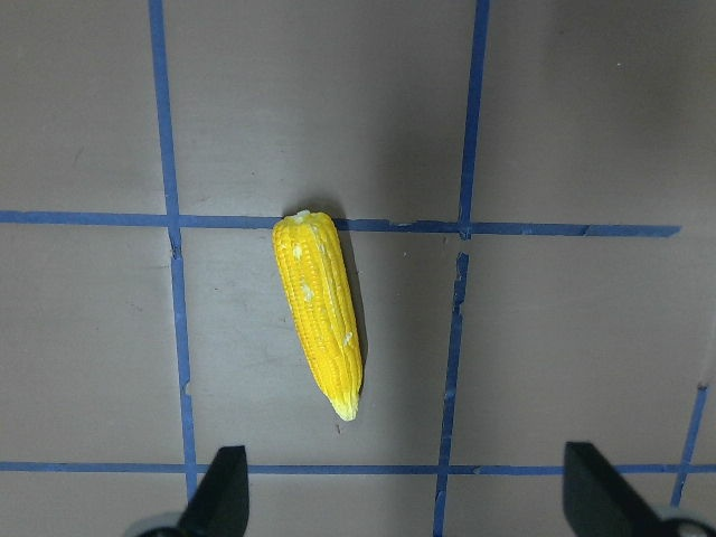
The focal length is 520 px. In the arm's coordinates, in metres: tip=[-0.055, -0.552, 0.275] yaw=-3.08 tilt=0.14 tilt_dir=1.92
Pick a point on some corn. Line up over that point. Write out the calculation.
Corn: at (307, 246)
Spot straight below the gripper: (364, 256)
Offset right in the image ≈ -0.044 m
Offset up in the image ≈ 0.020 m
Image right, in the arm's axes = (cos(yaw), sin(yaw)) = (cos(-3.08), sin(-3.08)) = (-0.998, -0.062)
Image up, in the arm's axes = (-sin(yaw), cos(yaw)) = (0.062, -0.998)
Move = offset right × image right + offset up × image up = -0.044 × (-0.998, -0.062) + 0.020 × (0.062, -0.998) = (0.045, -0.017) m
New position = tip + move = (-0.055, -0.552) + (0.045, -0.017) = (-0.010, -0.569) m
Length of the move = √(0.045² + (-0.017)²) = 0.048 m
Lined up before the move (within 0.02 m)? 0.048 ≥ 0.02, so no
